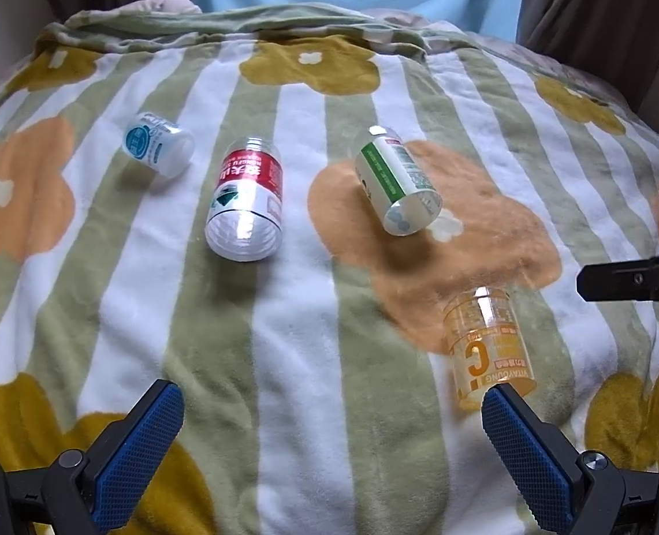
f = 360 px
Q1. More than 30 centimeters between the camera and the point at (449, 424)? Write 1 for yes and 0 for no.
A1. 0

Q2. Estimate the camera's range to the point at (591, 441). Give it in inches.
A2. I'd say 9 inches.

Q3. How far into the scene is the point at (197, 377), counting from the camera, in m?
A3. It's roughly 0.24 meters from the lens.

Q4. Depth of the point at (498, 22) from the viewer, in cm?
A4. Roughly 96 centimeters from the viewpoint.

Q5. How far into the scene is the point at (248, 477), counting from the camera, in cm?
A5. Roughly 21 centimeters.

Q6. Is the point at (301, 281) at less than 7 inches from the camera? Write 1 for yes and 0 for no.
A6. 0

